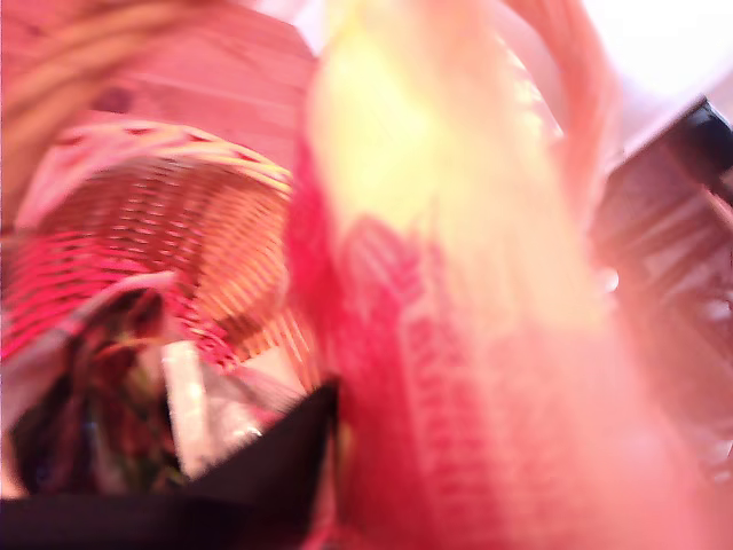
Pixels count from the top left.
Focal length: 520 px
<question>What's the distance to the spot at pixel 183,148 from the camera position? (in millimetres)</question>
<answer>It's 228 millimetres away.</answer>
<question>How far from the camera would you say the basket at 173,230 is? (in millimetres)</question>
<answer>Approximately 285 millimetres.</answer>
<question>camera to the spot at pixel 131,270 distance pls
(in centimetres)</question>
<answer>28.7 centimetres, roughly.</answer>
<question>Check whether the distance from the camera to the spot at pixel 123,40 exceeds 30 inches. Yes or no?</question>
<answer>no</answer>
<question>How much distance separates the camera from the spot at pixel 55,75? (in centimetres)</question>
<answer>Approximately 37.5 centimetres.</answer>
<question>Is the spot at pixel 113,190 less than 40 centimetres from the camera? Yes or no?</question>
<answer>yes</answer>
